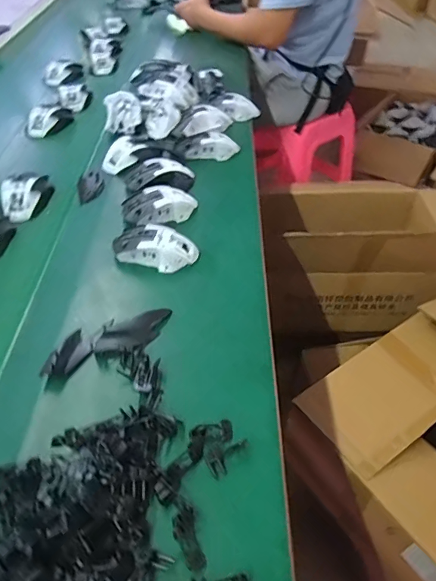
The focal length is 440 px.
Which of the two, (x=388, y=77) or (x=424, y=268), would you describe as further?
(x=388, y=77)

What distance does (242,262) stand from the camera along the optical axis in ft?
2.036

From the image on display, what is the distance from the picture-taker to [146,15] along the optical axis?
4.866 feet

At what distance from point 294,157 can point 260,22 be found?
42.9 centimetres

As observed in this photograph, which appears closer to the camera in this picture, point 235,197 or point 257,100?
point 235,197

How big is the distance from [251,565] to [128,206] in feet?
1.621

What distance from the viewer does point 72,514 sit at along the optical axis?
1.143 feet

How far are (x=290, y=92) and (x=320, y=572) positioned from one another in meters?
1.270

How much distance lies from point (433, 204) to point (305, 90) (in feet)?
1.608

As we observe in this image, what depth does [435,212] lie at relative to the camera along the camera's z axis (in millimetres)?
1191

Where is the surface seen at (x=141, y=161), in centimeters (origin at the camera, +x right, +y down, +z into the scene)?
(-12.8, -21.7, 73.9)

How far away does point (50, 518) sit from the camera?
35.1cm

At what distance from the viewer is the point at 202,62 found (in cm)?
125.5

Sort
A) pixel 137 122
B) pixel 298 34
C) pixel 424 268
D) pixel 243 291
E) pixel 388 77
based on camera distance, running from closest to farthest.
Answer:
pixel 243 291, pixel 137 122, pixel 424 268, pixel 298 34, pixel 388 77

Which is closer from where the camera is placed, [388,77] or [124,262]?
[124,262]

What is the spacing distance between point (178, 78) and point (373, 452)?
0.823m

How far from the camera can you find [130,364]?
0.485 m

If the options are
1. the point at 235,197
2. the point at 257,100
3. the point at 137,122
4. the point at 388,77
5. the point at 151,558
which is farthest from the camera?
the point at 388,77

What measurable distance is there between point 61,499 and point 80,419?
101 mm

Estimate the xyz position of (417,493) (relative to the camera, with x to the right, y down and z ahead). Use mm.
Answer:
(315, 321, 697)

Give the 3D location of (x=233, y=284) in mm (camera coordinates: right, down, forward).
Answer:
(20, -8, 582)

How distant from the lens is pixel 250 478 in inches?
16.46

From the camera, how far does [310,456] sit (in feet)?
2.699
